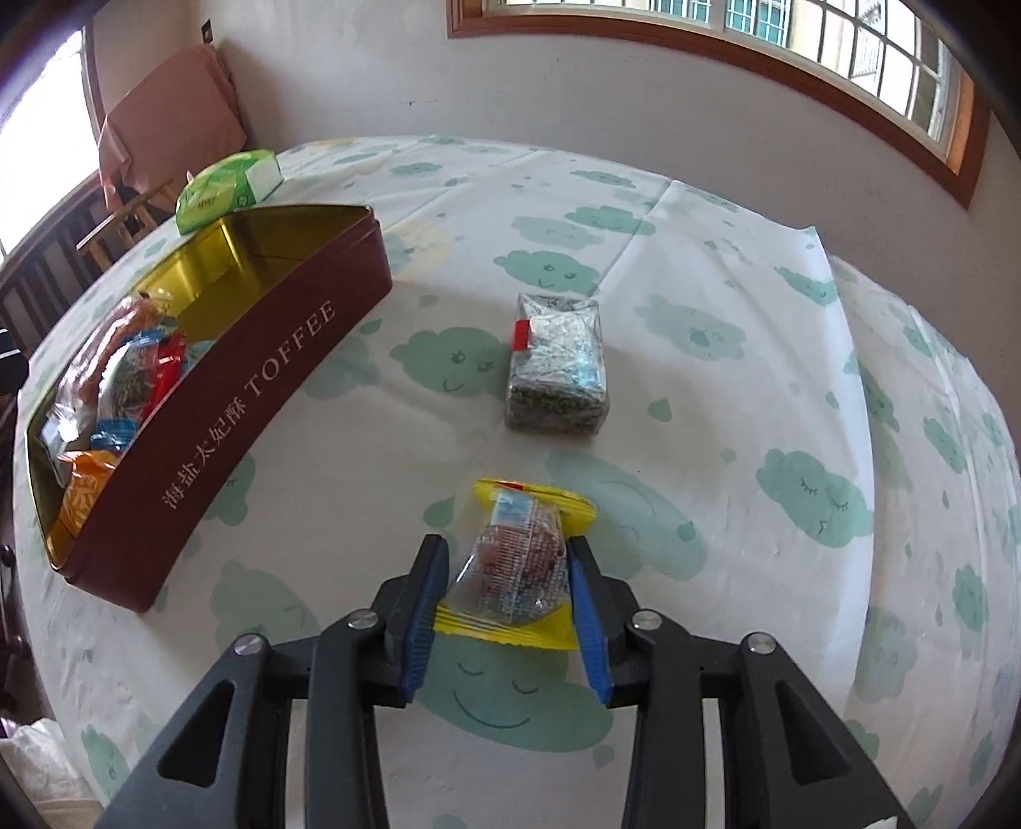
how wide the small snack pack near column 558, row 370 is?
3.5 cm
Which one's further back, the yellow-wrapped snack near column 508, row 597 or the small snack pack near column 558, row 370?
The small snack pack
